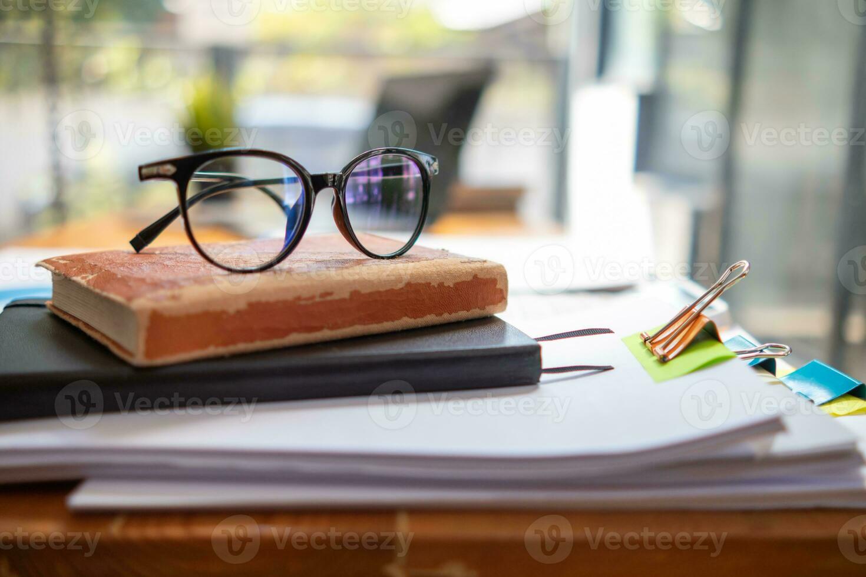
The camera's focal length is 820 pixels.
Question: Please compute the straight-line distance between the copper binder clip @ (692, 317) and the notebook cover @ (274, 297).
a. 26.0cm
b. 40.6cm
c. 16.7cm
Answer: c.

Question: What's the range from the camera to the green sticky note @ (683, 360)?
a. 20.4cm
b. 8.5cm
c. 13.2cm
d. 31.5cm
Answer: d.

